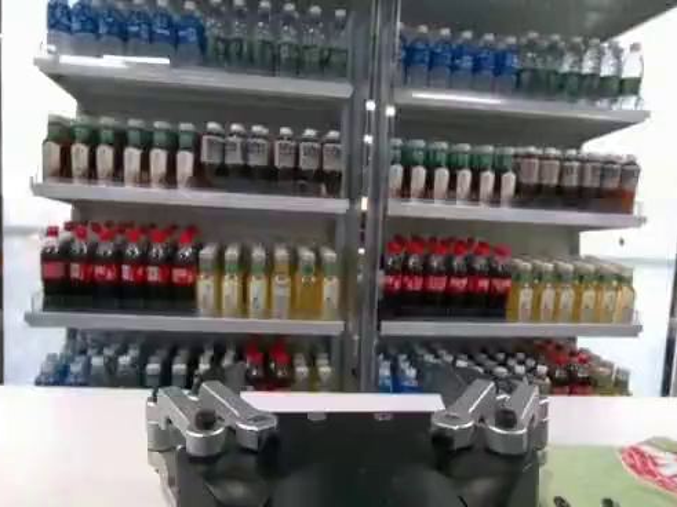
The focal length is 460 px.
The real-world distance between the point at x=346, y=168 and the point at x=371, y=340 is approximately 52 centimeters.
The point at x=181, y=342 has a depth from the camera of 149 centimeters.
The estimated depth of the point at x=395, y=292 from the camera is 140 centimeters.
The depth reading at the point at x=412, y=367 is 151 centimeters.
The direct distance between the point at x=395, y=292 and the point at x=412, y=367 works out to 29 centimeters.
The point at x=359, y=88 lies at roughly 132 centimeters from the camera.
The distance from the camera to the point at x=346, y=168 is 139 centimeters.
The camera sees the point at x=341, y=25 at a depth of 139 centimeters.
